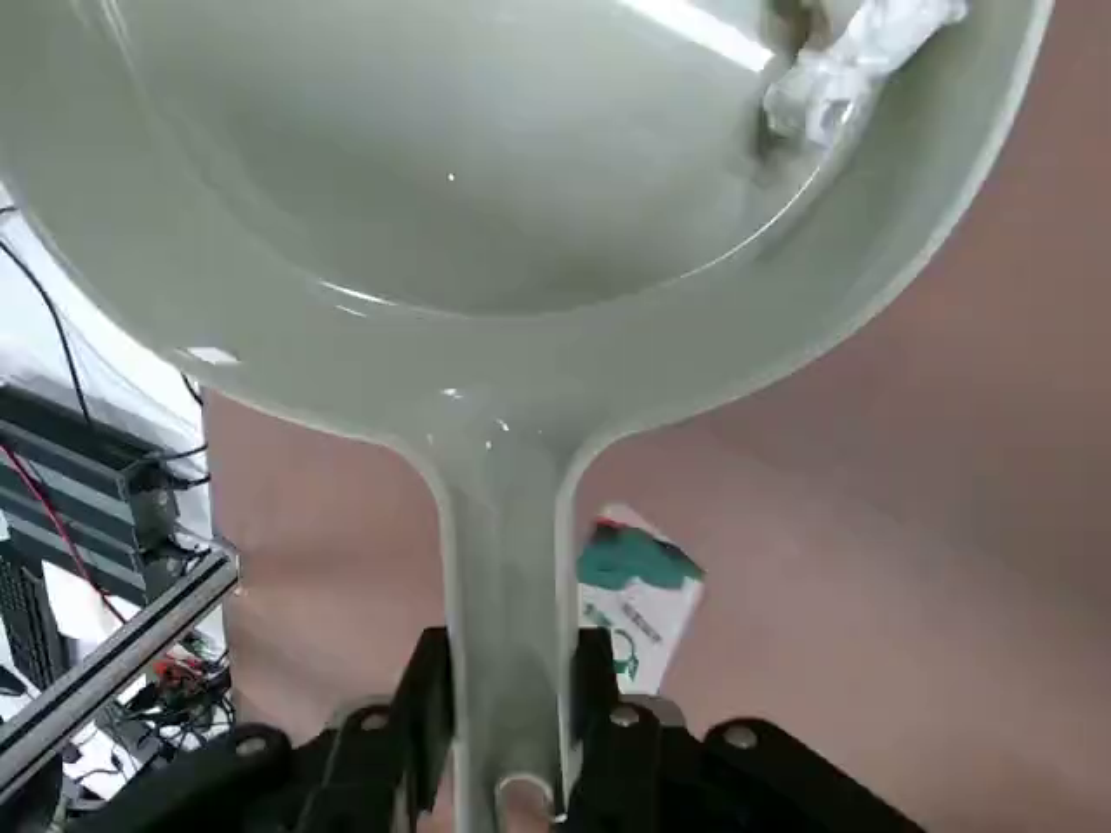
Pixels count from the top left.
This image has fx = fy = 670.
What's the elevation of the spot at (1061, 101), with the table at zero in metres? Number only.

0.000

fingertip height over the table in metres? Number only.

0.306

